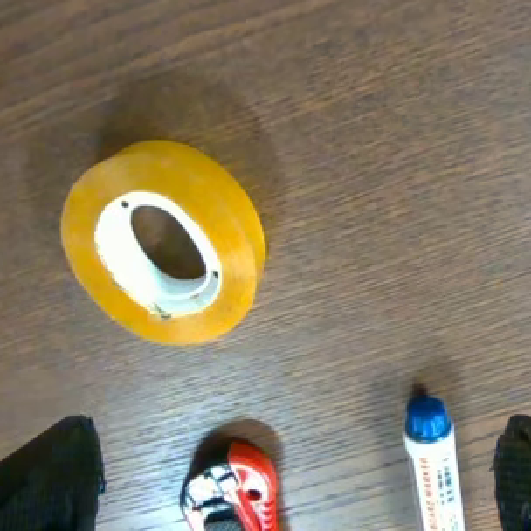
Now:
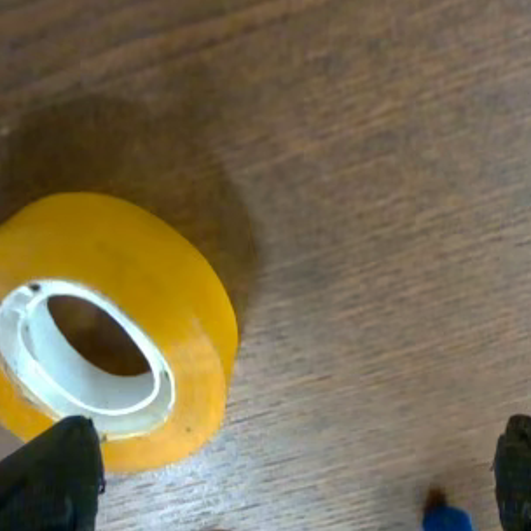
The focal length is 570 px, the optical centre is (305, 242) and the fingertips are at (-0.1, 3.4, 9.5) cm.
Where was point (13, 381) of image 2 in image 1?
[107, 269]
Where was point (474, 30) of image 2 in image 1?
[428, 22]
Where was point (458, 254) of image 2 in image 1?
[424, 185]
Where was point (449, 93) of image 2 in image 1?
[412, 67]
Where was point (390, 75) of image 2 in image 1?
[371, 55]
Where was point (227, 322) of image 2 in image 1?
[259, 238]
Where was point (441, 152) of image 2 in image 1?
[408, 109]
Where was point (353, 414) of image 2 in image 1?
[352, 317]
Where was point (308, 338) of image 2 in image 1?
[317, 252]
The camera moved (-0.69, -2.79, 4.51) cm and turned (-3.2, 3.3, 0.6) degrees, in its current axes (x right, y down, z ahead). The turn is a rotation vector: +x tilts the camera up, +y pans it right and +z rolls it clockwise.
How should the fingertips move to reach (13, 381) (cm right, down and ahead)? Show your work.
Same point in image 1: (107, 269)
Lens distortion: small
Without the rotation = (107, 269) rotated by (3.2, -3.3, -0.6) degrees = (70, 240)
Shift in y = 240 - 381 = -141 px
Pixels from centre = 240 - 242 = -2 px
Depth = (focal length × move down - pixels from centre × move ahead) / shift = (570 × (-2.79) - (-2) × 4.51) / (-141) = (-1590.3 - (-9.02)) / (-141) = -1581.28 / (-141) = 11.2 cm
Right of the camera = (x - centre x) × depth / focal length = (13 - 305) × 11.2 / 570 = -5.7 cm
Down from the camera = (y - centre y) × depth / focal length = (381 - 242) × 11.2 / 570 = 2.7 cm
Offset = (right, down, depth) - fingertips = (-5.7, 2.7, 11.2) - (-0.1, 3.4, 9.5) = (-5.6, -0.7, 1.7) cm
Between the fingers? no
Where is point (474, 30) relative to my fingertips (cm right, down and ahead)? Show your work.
Same point in image 1: (428, 22)
Lens distortion: small
Without the rotation = (428, 22) rotated by (3.2, -3.3, -0.6) degrees = (394, -14)
Shift in x = 394 - 474 = -80 px
Pixels from centre = 394 - 305 = 89 px
Depth = (focal length × move right - pixels from centre × move ahead) / shift = (570 × (-0.69) - 89 × 4.51) / (-80) = (-393.3 - 401.39) / (-80) = -794.69 / (-80) = 9.9 cm
Right of the camera = (x - centre x) × depth / focal length = (474 - 305) × 9.9 / 570 = 2.9 cm
Down from the camera = (y - centre y) × depth / focal length = (30 - 242) × 9.9 / 570 = -3.7 cm
Offset = (right, down, depth) - fingertips = (2.9, -3.7, 9.9) - (-0.1, 3.4, 9.5) = (3.0, -7.1, 0.4) cm
Between the fingers? no
